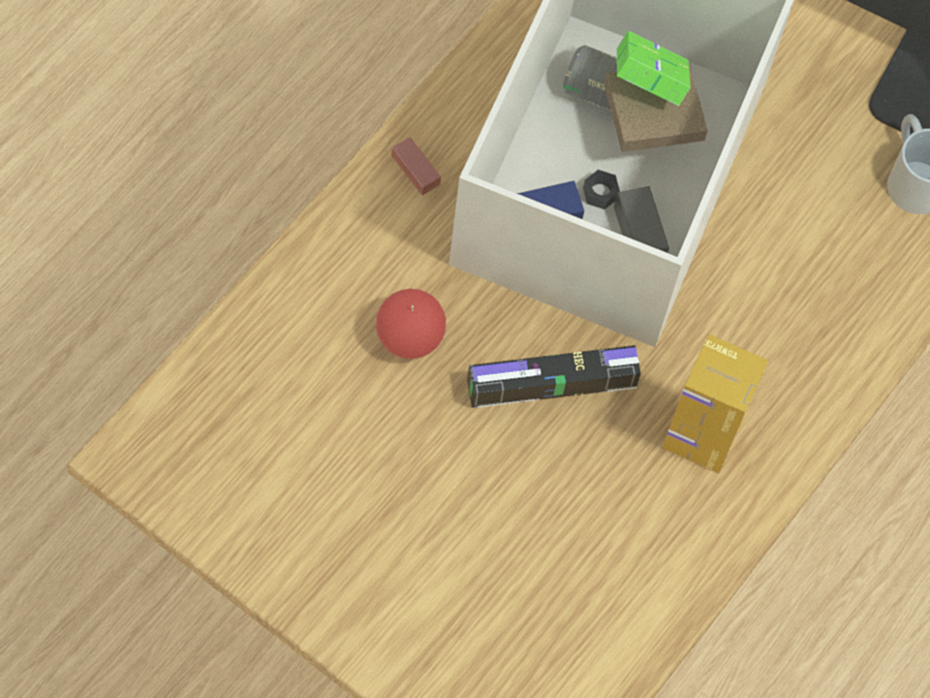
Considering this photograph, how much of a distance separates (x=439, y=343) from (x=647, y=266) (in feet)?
0.885

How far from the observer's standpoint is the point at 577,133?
9.875ft

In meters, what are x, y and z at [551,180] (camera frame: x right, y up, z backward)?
(0.103, 0.200, -2.982)

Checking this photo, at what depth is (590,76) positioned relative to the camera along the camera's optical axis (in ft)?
9.765

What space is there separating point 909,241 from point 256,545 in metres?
0.859

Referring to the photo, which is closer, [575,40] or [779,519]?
[779,519]

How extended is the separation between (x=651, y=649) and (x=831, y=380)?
1.293ft

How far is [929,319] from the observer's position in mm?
2941

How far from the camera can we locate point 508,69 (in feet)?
9.984

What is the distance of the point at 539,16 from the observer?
2819 mm

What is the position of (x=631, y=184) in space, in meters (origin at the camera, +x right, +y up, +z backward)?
(0.198, 0.196, -2.986)

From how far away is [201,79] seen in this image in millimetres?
3933

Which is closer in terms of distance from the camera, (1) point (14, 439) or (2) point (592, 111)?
(2) point (592, 111)

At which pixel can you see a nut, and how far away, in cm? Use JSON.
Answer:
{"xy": [604, 180], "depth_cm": 297.4}

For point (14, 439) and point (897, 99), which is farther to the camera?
point (14, 439)

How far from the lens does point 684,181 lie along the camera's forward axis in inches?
117.79

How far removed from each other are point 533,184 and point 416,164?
0.467ft

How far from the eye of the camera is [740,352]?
8.878ft
